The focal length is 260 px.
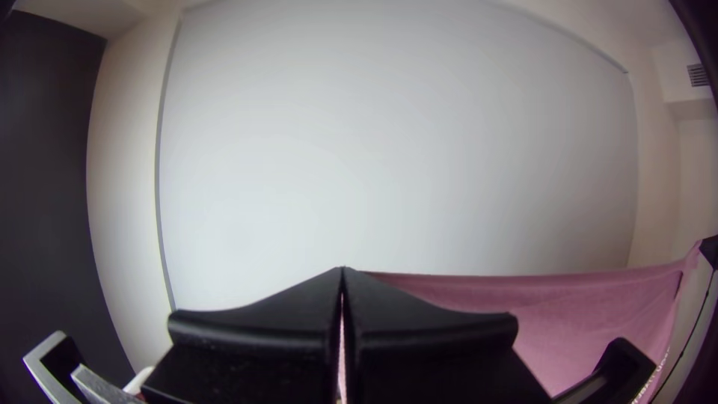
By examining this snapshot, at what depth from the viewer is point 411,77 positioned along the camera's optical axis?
61.5 cm

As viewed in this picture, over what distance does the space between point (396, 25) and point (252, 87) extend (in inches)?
18.14

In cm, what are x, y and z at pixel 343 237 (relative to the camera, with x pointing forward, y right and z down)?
(66.9, 0.7, 7.9)

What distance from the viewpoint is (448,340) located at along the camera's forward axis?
38 millimetres

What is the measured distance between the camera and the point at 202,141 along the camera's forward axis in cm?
69.4

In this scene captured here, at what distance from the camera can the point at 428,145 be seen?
0.628m

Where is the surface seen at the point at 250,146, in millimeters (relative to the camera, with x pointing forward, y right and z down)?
(679, -252, -170)

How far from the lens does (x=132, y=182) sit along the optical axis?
0.736 metres

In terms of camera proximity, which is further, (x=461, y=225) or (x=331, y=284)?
(x=461, y=225)

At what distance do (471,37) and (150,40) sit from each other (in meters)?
1.208

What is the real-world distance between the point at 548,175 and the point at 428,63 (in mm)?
489

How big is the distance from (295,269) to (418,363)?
26.86 inches

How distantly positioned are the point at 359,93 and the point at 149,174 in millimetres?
751

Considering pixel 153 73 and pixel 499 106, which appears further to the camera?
pixel 153 73

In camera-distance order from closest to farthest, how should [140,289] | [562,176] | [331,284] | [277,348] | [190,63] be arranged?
[277,348] < [331,284] < [562,176] < [190,63] < [140,289]

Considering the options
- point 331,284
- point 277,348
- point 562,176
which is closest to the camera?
point 277,348

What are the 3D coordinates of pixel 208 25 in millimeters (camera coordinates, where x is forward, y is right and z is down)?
(659, -471, -644)

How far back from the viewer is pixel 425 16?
591 mm

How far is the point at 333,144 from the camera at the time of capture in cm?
65.4

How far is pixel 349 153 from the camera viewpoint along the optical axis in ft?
2.135

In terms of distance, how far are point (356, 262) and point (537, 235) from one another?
0.558 meters

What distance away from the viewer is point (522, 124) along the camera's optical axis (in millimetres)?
588

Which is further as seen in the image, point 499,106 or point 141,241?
point 141,241
